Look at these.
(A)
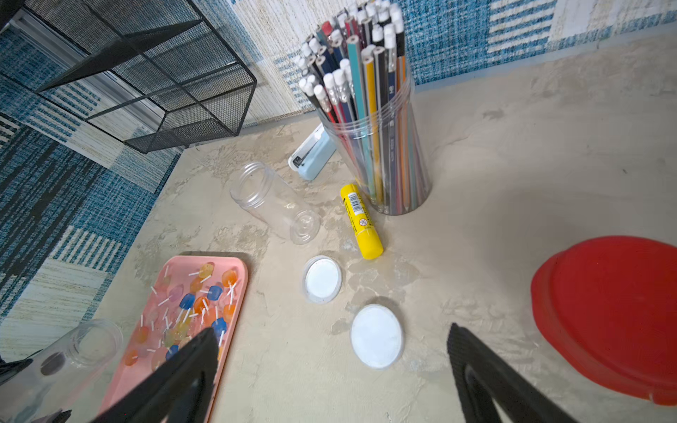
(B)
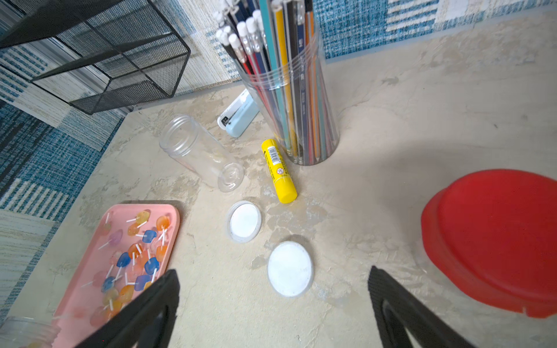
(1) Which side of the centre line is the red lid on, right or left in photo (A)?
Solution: Right
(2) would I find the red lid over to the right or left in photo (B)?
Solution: Right
